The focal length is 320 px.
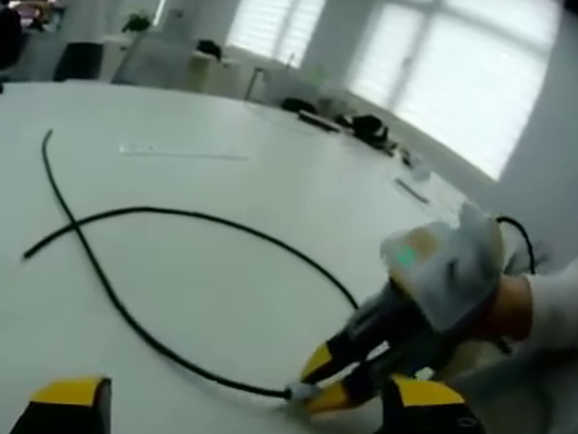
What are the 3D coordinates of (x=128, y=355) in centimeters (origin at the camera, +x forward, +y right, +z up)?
(22.0, -13.2, -11.6)

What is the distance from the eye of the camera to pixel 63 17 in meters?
1.608

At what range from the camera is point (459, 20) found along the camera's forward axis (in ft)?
6.364

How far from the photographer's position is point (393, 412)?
90mm

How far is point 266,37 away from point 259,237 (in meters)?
3.670

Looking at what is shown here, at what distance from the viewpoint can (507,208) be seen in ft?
6.380

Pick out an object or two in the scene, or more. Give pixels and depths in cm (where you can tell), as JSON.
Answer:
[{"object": "gland", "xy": [294, 393], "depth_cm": 24.0}, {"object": "cable", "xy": [137, 324]}]

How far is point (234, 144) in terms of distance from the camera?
77.1cm

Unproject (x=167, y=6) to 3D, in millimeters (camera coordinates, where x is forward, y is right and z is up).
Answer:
(4492, -2030, 3901)

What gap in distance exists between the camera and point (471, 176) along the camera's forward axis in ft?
6.972

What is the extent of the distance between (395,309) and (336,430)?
0.126 meters

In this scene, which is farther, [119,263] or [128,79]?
[128,79]

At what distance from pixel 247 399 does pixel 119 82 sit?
62.78 inches

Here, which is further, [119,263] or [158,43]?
[158,43]

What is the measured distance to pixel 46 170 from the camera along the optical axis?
37.8 centimetres

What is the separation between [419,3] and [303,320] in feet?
9.631

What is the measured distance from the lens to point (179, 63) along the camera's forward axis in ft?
4.491

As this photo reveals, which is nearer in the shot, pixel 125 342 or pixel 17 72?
pixel 125 342
